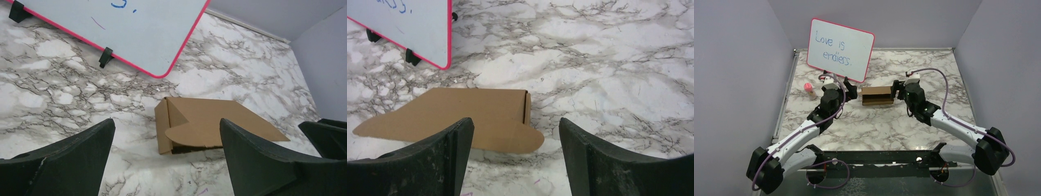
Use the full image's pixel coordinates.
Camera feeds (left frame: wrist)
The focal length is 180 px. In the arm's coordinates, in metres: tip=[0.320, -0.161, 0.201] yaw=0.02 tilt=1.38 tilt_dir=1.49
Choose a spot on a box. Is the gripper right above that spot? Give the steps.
Box: pixel (212, 122)
Where the gripper would land: (121, 157)
Error right in the image ≈ 0.110 m
Error up in the image ≈ 0.042 m
Image right, in the arm's axes = (cos(yaw), sin(yaw)) = (cos(0.02), sin(0.02)) = (1.000, 0.020)
Image up, in the arm's axes = (-sin(yaw), cos(yaw)) = (-0.020, 1.000)
Move = error right × image right + error up × image up = 0.110 × (1.000, 0.020) + 0.042 × (-0.020, 1.000) = (0.109, 0.044) m
Goal = tip + move = (0.320, -0.161) + (0.109, 0.044) = (0.429, -0.117) m
Distance to move = √(0.109² + 0.044²) = 0.118 m
Lined up (within 0.02 m)? 0.118 ≥ 0.02, so no
